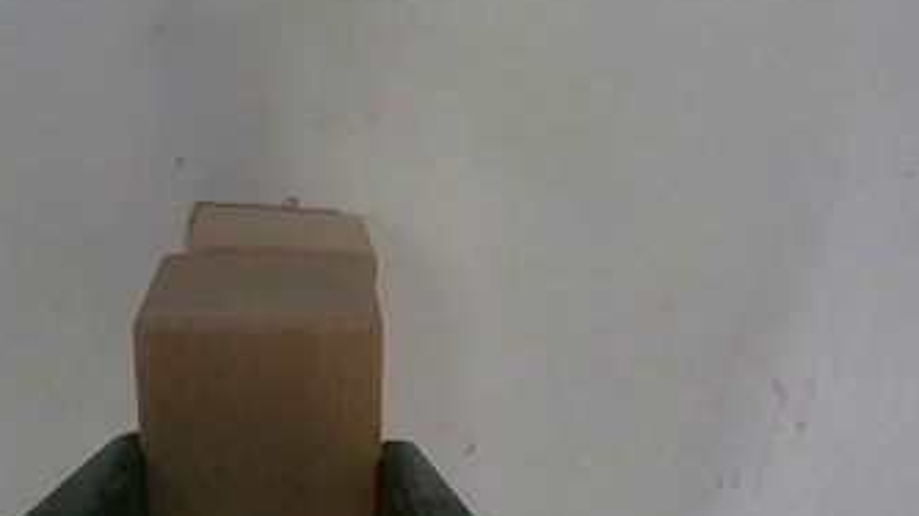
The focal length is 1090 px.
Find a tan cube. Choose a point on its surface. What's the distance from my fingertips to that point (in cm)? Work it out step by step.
Where the fingertips would meet: pixel (264, 462), depth: about 14.9 cm
Tan cube: pixel (260, 360), depth: about 13.2 cm
Forward = object depth - fingertip depth = 13.2 - 14.9 = -1.7 cm
Right of the fingertips: about 0.0 cm
Down from the fingertips: about -1.4 cm
Distance = sqrt(forward^2 + right^2 + down^2) = sqrt((-1.7)^2 + 0.0^2 + (-1.4)^2) = 2.2 cm
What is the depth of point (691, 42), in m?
0.20
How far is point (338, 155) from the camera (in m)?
0.21
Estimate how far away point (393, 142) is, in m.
0.21
